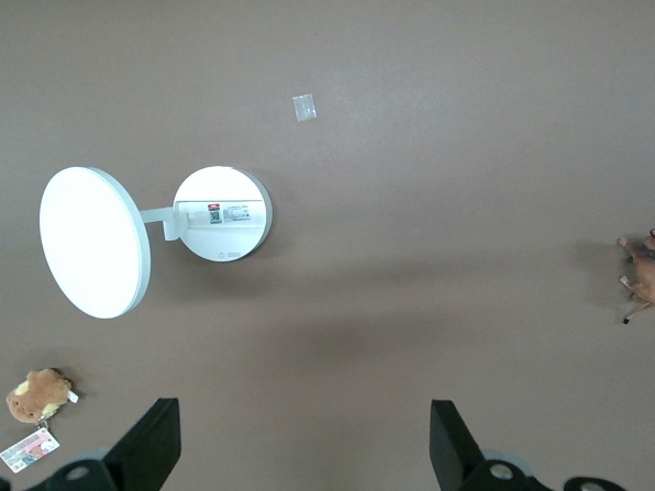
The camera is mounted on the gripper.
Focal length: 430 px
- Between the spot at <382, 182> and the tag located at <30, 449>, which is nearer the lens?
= spot at <382, 182>
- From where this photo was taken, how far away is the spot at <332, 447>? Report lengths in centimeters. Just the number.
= 60.2
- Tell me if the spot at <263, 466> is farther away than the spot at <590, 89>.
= yes
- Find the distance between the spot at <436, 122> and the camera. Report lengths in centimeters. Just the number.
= 52.2
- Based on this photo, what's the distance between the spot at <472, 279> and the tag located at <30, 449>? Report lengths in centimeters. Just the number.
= 69.1
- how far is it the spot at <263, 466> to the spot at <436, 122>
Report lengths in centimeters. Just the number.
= 53.3
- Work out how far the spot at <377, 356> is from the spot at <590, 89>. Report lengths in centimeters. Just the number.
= 42.4
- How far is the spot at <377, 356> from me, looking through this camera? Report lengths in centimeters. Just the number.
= 57.5
